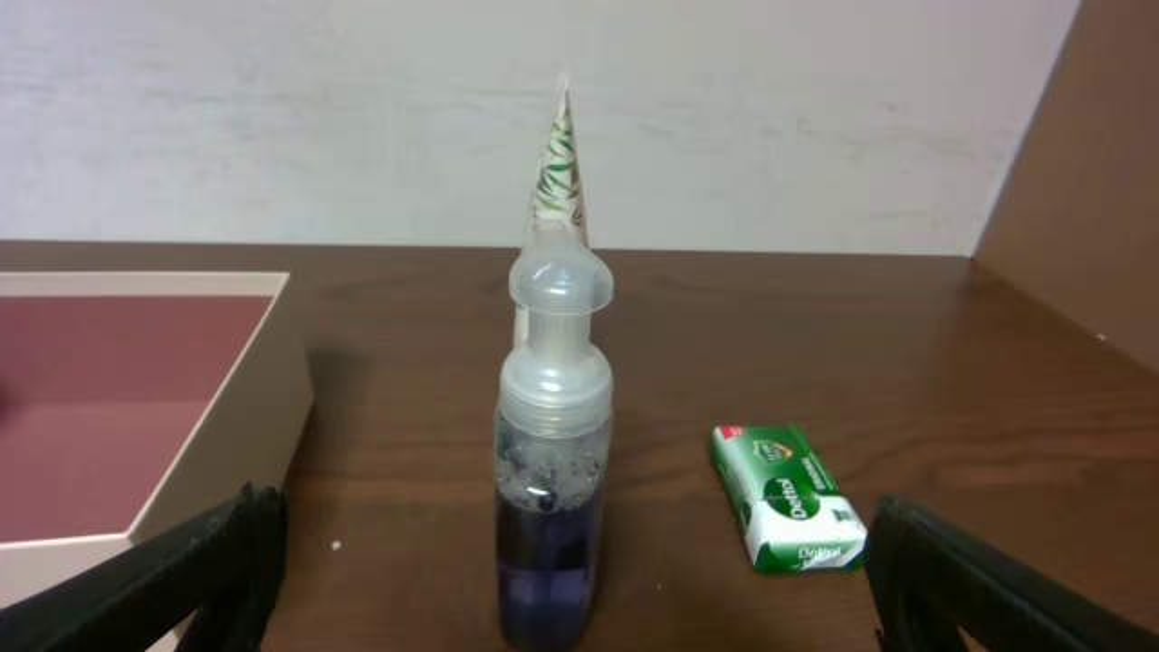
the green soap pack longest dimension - 3.3 inches.
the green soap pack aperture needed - 2.1 inches.
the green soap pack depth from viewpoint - 11.1 inches.
